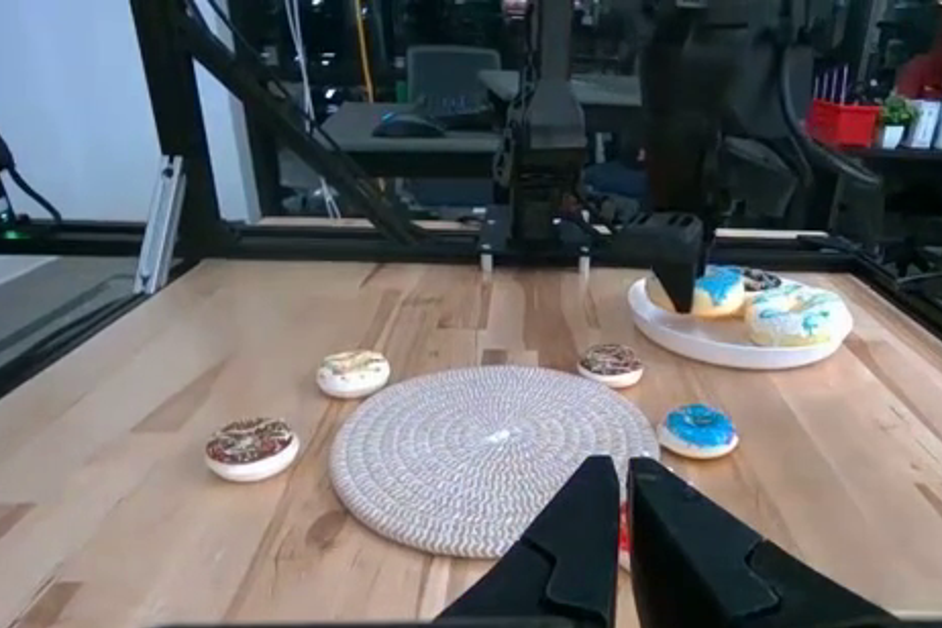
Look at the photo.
Set the gripper width for the donut located at [251, 449]: how wide is it in cm? No need to be exact.
=> 5
